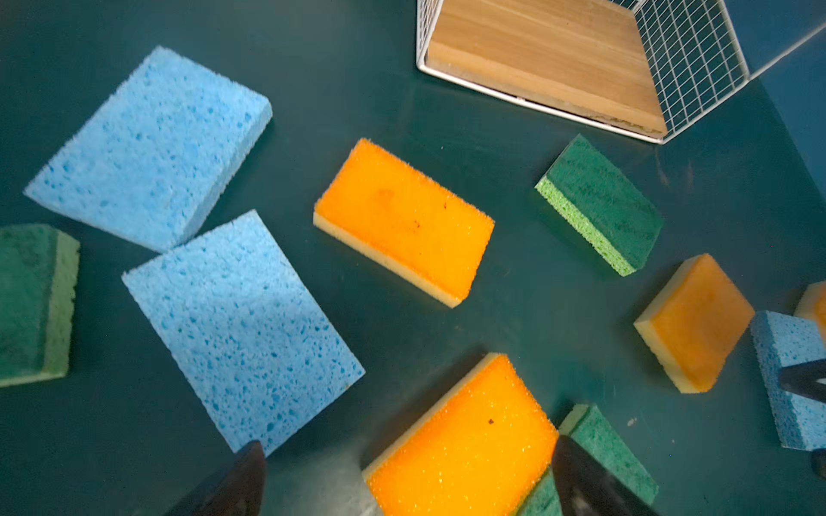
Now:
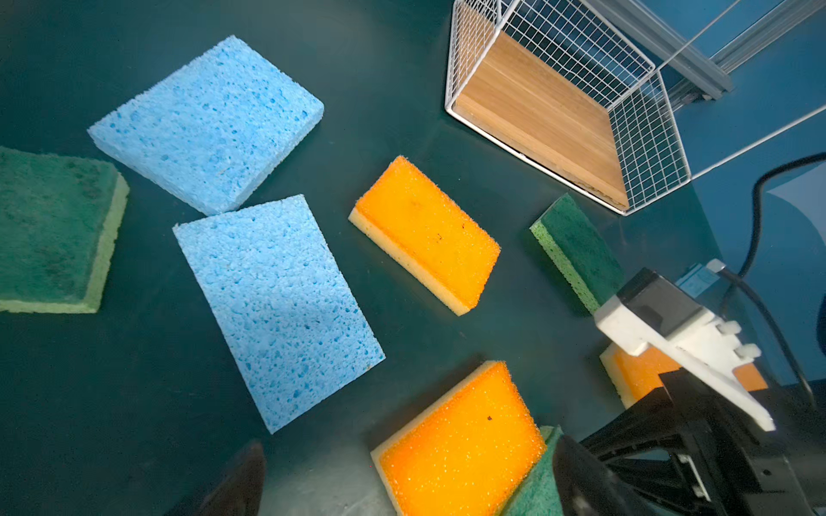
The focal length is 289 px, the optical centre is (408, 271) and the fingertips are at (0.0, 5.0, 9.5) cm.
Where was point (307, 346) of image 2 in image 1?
[276, 375]
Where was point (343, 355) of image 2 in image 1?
[317, 377]
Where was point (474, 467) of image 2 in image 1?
[476, 478]
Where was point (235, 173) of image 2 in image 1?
[179, 202]
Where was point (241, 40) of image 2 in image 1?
[168, 49]
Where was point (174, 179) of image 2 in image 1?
[117, 224]
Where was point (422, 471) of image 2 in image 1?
[415, 490]
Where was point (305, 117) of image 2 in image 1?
[249, 120]
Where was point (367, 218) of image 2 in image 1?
[330, 220]
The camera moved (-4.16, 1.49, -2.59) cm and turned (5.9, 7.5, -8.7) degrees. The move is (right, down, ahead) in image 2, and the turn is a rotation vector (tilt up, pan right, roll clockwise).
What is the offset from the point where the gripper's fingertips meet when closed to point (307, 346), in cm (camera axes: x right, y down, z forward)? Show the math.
Same point in image 1: (276, 375)
Lens distortion: small
Without the rotation = (276, 375) rotated by (-5.9, -7.5, 8.7) degrees = (201, 392)
Parallax in x = 201 - 307 = -106 px
Pixels from centre = 201 - 408 = -207 px
Depth = (focal length * move right - pixels from centre * move ahead) / parallax = (289 * (-4.16) - (-207) * (-2.59)) / (-106) = (-1202.24 - 536.13) / (-106) = -1738.37 / (-106) = 16.4 cm
Right of the camera ~ -5.8 cm
Down from the camera ~ 4.0 cm
From the fingertips = (right, down, depth) - fingertips = (-5.8, 4.0, 16.4) - (0.0, 5.0, 9.5) = (-5.8, -1.0, 6.9) cm
Between the fingers? no
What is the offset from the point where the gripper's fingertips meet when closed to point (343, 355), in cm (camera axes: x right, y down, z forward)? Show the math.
Same point in image 1: (317, 377)
Lens distortion: small
Without the rotation = (317, 377) rotated by (-5.9, -7.5, 8.7) degrees = (249, 400)
Parallax in x = 249 - 343 = -94 px
Pixels from centre = 249 - 408 = -159 px
Depth = (focal length * move right - pixels from centre * move ahead) / parallax = (289 * (-4.16) - (-159) * (-2.59)) / (-94) = (-1202.24 - 411.81) / (-94) = -1614.05 / (-94) = 17.2 cm
Right of the camera ~ -3.8 cm
Down from the camera ~ 4.6 cm
From the fingertips = (right, down, depth) - fingertips = (-3.8, 4.6, 17.2) - (0.0, 5.0, 9.5) = (-3.8, -0.4, 7.7) cm
Between the fingers? no
